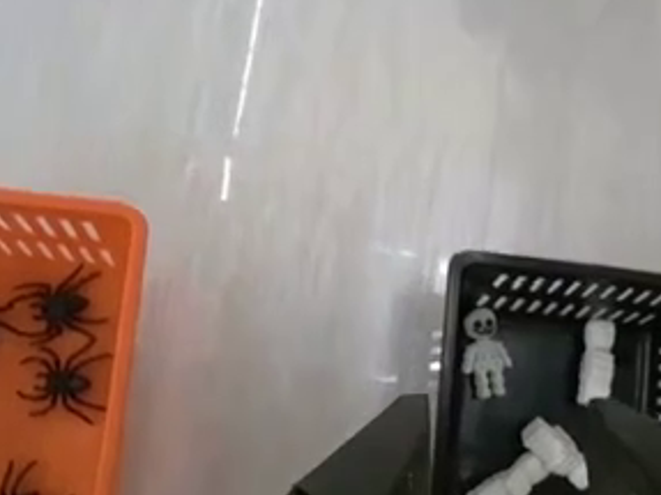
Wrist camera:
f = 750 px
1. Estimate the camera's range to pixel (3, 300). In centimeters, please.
29.0 centimeters
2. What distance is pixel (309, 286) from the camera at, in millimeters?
301 millimeters
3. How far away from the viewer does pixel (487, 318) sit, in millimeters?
289 millimeters
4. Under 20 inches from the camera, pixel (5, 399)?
yes
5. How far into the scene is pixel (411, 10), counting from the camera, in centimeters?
32.6 centimeters
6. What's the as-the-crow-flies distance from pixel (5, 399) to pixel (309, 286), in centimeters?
11.6 centimeters
